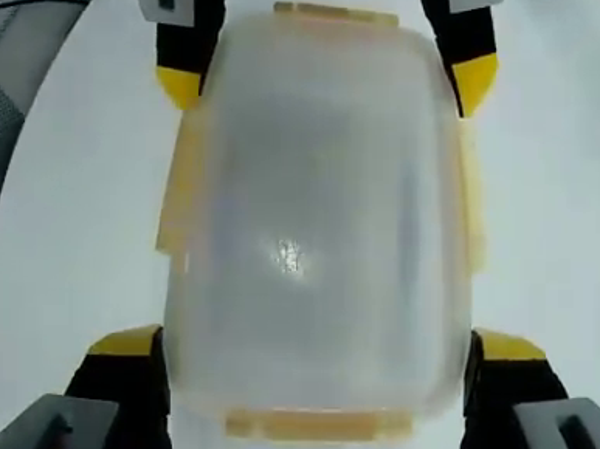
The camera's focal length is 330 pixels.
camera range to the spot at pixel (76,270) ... 17.1 cm.
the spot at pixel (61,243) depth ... 17.4 cm.
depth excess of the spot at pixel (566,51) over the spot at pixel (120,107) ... 4.2 cm.
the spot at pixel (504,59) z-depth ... 22.4 cm.
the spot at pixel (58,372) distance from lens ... 15.5 cm.
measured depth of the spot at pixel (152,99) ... 19.9 cm.
